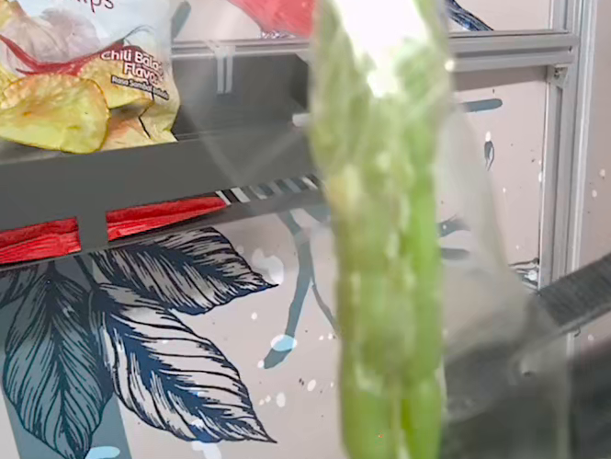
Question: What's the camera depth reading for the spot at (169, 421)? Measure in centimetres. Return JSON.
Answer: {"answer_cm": 60.5}

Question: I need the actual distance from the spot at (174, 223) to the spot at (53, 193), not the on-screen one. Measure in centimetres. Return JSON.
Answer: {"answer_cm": 7.0}

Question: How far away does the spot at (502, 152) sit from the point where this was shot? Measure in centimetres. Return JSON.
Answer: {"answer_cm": 75.4}

